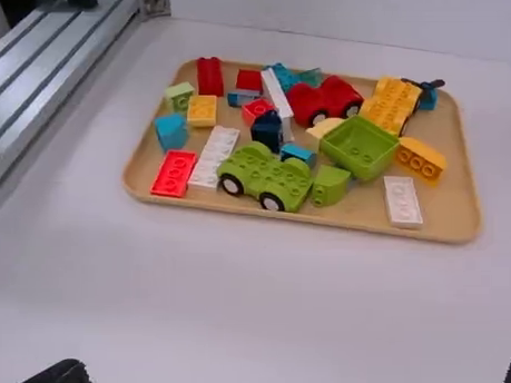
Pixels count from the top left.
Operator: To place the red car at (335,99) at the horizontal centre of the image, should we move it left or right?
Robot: Left.
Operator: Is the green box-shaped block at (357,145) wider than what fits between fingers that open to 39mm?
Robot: Yes.
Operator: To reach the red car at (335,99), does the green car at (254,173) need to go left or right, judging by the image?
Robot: Right.
